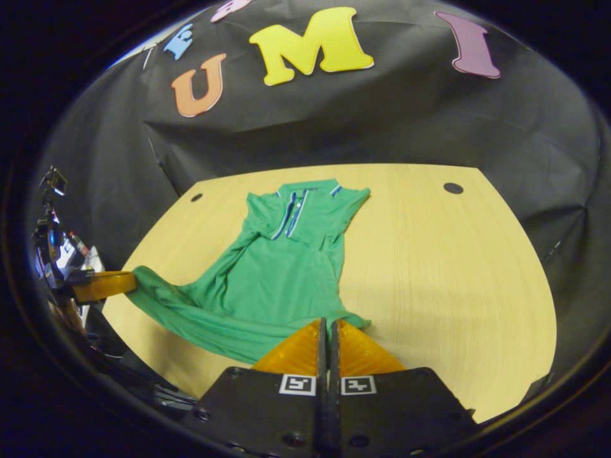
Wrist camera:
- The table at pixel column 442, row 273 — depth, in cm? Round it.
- Around 26 centimeters.
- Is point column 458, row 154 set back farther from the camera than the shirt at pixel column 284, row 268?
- Yep.
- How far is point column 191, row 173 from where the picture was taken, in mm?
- That's 894 millimeters.
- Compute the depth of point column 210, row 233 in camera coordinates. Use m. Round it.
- Its depth is about 0.48 meters.
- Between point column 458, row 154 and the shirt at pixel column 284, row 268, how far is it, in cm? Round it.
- roughly 60 centimeters
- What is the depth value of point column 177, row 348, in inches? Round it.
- Depth: 10 inches.
